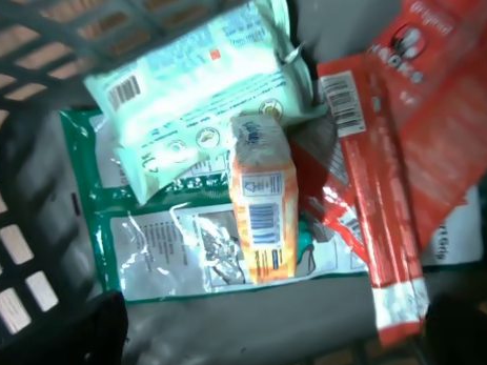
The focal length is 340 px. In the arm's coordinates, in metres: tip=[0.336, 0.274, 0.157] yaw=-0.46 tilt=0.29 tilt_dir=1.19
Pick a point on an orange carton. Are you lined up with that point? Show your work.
Orange carton: at (265, 200)
Where the gripper would land: (275, 239)
Gap right in the image ≈ -0.004 m
Gap up in the image ≈ 0.020 m
Image right, in the arm's axes = (cos(yaw), sin(yaw)) = (cos(-0.46), sin(-0.46)) = (0.896, -0.444)
Image up, in the arm's axes = (-sin(yaw), cos(yaw)) = (0.444, 0.896)
Move = gap right × image right + gap up × image up = -0.004 × (0.896, -0.444) + 0.020 × (0.444, 0.896) = (0.005, 0.020) m
Target = tip + move = (0.336, 0.274) + (0.005, 0.020) = (0.341, 0.294) m
Length of the move = √(0.005² + 0.020²) = 0.021 m
Lined up (within 0.02 m)? 0.021 ≥ 0.02, so no
